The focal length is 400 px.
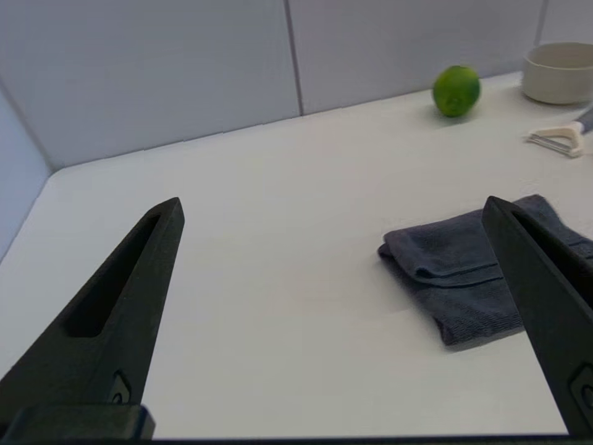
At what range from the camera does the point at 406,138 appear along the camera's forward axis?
0.550 m

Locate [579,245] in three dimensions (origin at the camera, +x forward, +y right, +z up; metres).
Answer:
(0.340, 0.249, -0.020)

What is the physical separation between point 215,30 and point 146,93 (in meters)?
0.136

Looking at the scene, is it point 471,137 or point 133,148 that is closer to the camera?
point 471,137

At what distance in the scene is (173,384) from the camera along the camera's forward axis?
1.031ft

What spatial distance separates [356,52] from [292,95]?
0.116 metres

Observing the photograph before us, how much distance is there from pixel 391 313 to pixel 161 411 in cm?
19.7

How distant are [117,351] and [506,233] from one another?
0.097m

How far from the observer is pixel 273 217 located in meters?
0.458

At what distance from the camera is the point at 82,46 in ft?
1.763

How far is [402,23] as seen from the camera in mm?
592

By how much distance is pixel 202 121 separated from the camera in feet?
2.064

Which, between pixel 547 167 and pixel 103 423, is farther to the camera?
pixel 547 167

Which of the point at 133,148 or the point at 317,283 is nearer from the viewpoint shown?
the point at 317,283

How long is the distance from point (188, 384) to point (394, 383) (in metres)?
0.159

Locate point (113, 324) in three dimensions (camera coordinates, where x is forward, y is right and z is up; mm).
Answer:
(75, -34, -19)

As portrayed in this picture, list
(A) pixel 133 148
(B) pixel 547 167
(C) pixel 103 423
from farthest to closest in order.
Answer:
(A) pixel 133 148 > (B) pixel 547 167 > (C) pixel 103 423

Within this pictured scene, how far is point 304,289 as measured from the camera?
36.8cm

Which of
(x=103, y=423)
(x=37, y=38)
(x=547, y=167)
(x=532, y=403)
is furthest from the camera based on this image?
(x=37, y=38)

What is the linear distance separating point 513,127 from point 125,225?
0.519 m

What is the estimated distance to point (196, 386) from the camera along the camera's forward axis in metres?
0.310

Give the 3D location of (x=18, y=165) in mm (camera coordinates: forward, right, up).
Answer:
(547, -376, 77)

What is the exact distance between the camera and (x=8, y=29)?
0.511m
